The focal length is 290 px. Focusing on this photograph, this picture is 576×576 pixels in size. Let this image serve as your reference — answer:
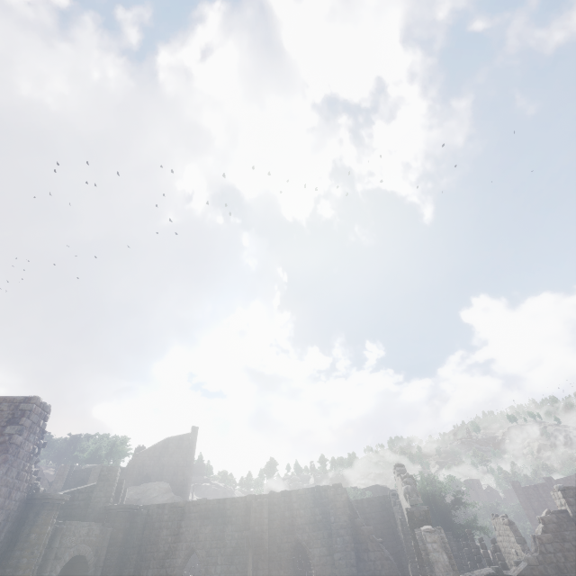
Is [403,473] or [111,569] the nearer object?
[403,473]

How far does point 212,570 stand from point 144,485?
1368 inches

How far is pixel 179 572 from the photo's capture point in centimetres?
1939

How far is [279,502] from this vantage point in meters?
20.6

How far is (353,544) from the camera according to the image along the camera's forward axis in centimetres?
1812

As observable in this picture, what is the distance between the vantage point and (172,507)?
2202cm

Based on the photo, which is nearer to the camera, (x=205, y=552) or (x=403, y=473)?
(x=403, y=473)

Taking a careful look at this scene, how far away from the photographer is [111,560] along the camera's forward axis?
65.0 ft

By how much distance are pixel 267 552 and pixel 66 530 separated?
12.4 m

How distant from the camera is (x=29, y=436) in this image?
15867 mm

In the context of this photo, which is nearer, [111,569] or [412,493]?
[412,493]

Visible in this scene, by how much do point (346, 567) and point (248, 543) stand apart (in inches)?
241

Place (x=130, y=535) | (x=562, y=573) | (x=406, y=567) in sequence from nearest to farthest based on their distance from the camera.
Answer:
(x=562, y=573)
(x=130, y=535)
(x=406, y=567)

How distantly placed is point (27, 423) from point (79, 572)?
11.1 meters

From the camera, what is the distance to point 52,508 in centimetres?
1636

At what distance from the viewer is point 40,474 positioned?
4434 centimetres

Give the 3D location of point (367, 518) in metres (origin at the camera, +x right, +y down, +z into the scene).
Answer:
(7.29, 21.13, 26.36)

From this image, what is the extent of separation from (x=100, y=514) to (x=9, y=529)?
782 cm

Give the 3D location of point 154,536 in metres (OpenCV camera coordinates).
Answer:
(-9.76, 18.17, 21.03)

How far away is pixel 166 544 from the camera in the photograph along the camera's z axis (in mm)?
20516

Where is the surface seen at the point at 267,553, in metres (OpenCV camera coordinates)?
(-1.32, 17.31, 18.75)

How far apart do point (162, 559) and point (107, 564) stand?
11.6 feet

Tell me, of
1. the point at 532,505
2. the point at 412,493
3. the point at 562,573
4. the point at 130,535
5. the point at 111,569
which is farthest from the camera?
the point at 532,505
